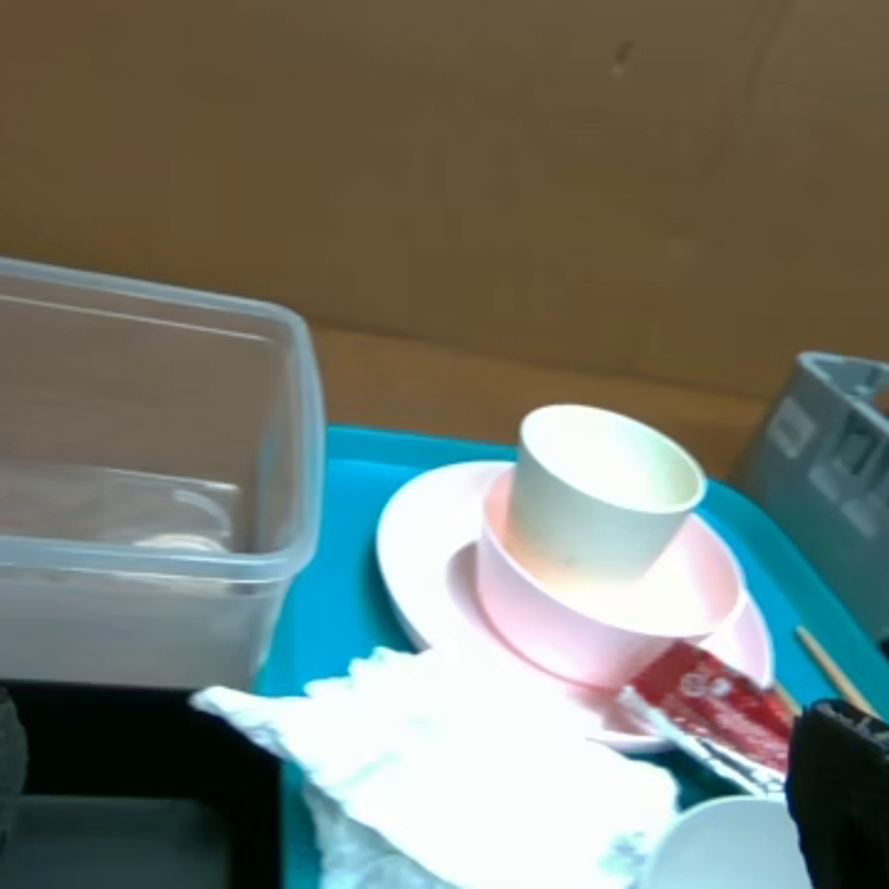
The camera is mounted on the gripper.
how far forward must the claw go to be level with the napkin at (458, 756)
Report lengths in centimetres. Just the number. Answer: 10.7
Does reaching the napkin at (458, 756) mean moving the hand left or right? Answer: right
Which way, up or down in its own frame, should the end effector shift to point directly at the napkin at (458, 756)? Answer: down
